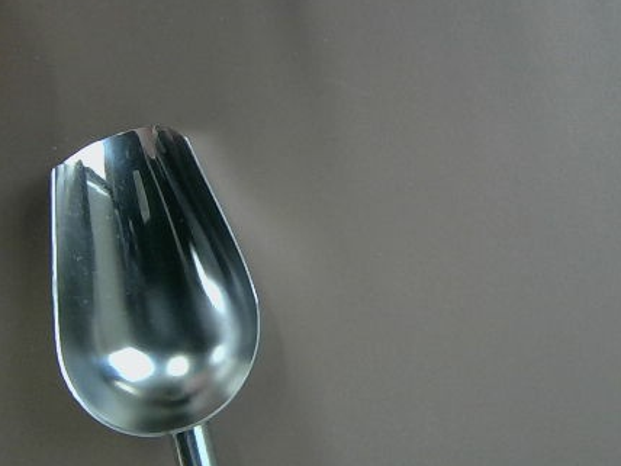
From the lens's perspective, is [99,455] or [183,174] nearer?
[183,174]

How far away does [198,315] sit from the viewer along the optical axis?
337 mm

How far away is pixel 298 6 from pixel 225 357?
7.07 inches

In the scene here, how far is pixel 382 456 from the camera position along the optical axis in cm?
36.7

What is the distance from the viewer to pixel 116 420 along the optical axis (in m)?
0.33

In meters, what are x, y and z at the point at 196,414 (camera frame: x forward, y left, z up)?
(0.326, 0.053, -0.085)

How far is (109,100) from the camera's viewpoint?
1.160 ft

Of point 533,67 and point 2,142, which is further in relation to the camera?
point 2,142

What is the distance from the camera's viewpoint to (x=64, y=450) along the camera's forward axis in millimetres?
379

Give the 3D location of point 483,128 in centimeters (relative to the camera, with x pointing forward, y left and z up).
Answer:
(34.0, -9.0, 5.4)

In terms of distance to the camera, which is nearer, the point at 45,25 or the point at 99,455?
the point at 45,25

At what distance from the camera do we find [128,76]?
351mm

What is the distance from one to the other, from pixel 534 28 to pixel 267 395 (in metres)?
0.24

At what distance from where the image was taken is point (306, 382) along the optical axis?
1.196 ft

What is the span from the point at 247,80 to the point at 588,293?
0.21 metres

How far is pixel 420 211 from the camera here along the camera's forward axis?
13.70 inches

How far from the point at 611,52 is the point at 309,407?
0.24 meters

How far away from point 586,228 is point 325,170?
0.14 meters

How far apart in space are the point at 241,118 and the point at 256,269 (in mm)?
80

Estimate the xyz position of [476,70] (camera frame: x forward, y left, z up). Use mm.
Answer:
(336, -86, 84)

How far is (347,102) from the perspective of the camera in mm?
344
